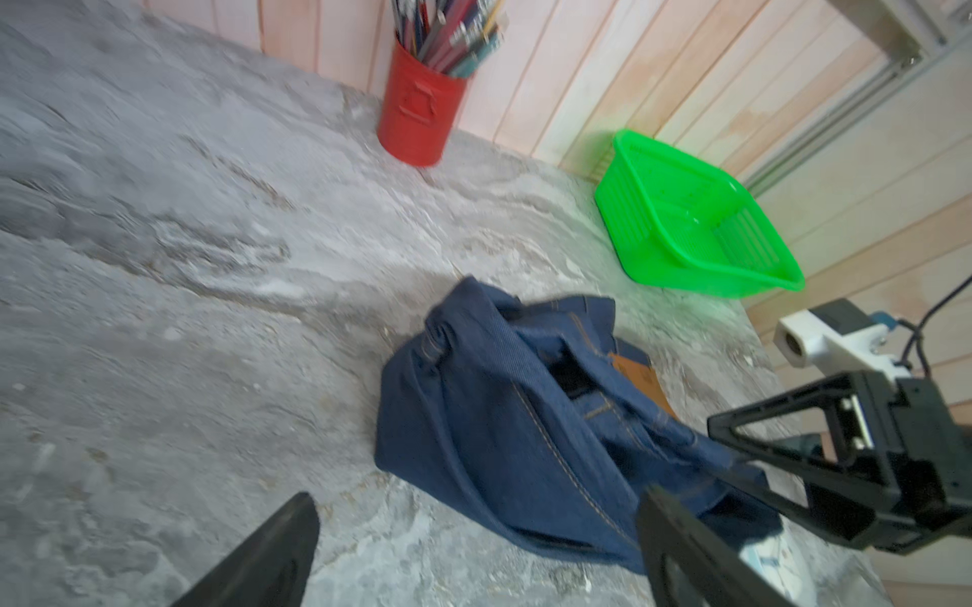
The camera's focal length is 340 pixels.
Is it the bright green basket or the red pencil cup that's closer to the camera?
The red pencil cup is closer.
Judging by the image, how wide do you think the red pencil cup is?
Something like 0.084 m.
